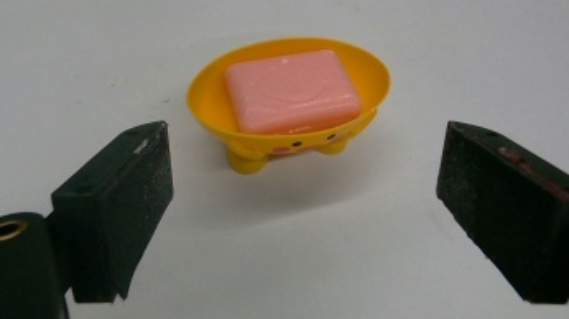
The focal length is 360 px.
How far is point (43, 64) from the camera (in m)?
0.28
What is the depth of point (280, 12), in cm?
34.1
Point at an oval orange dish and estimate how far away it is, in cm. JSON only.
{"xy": [250, 147], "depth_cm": 19.9}
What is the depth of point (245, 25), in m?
0.33
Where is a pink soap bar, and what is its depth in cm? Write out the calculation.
Pixel: (293, 96)
Endpoints: (234, 103), (353, 85)
Span in pixels = sqrt((353 - 234)**2 + (103 - 85)**2) = 120 px
Physical span ~ 7.4 cm
Distance = focal length * physical span / span in pixels = 360 * 7.4 / 120 = 22.2 cm
